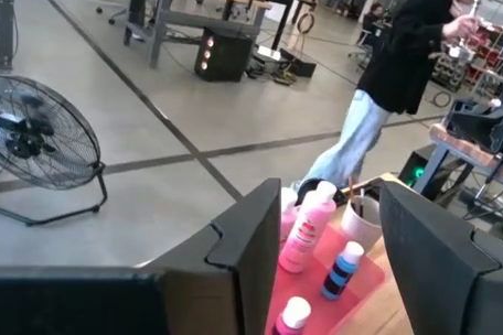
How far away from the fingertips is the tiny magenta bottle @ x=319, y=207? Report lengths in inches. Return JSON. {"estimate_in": 16.9}
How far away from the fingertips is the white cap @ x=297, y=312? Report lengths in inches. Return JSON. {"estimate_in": 13.3}
